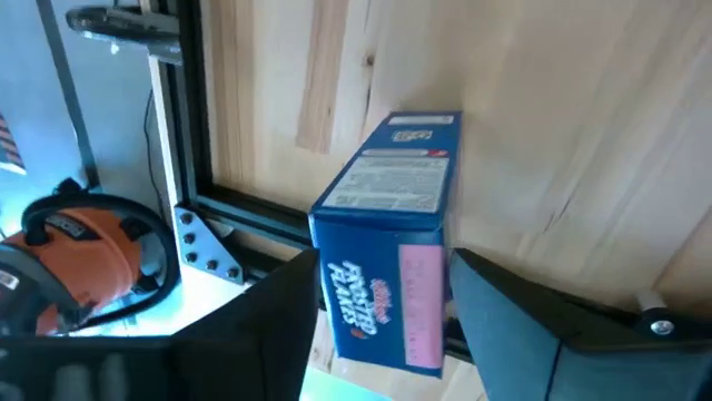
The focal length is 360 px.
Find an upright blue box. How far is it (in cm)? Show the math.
Location: (388, 241)
Edge pixels: (310, 234), (444, 244)
Span in the image = sqrt((444 - 310)^2 + (244 - 234)^2) = 134 px
Real span: about 4.4 cm
Distance from the camera = focal length * real span / span in the image = 360 * 4.4 / 134 = 11.8 cm
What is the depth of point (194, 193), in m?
0.274
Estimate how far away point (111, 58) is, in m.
1.312
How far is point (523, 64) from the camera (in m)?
0.183
